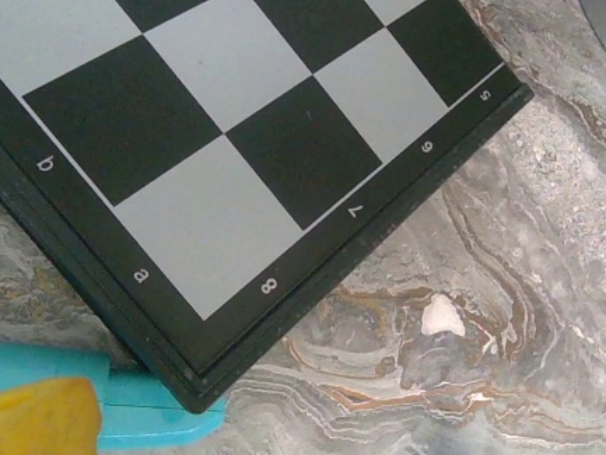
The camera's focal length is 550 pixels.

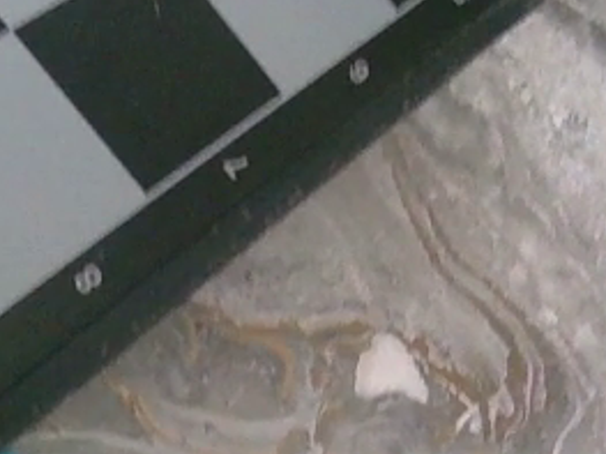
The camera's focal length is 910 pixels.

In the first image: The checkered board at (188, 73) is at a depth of 175 mm.
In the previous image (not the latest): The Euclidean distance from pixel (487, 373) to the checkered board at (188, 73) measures 170 mm.
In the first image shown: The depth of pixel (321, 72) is 191 mm.
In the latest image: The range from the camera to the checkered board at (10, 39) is 173 mm.
